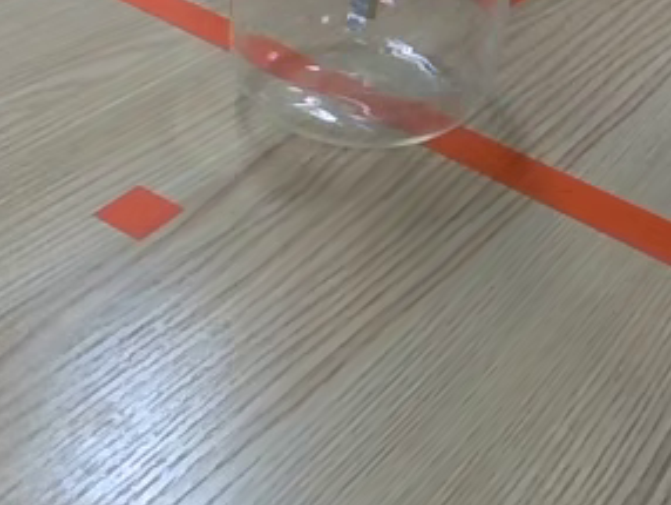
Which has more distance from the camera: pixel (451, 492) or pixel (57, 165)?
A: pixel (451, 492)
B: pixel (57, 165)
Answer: B: pixel (57, 165)
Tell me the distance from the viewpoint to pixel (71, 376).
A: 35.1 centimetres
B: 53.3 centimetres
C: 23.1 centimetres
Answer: C: 23.1 centimetres
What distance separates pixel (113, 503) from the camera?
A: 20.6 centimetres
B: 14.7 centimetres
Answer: A: 20.6 centimetres
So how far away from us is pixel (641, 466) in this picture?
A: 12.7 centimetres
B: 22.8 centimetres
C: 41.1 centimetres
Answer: B: 22.8 centimetres
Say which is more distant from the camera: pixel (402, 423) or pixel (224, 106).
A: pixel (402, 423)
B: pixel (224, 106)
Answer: B: pixel (224, 106)
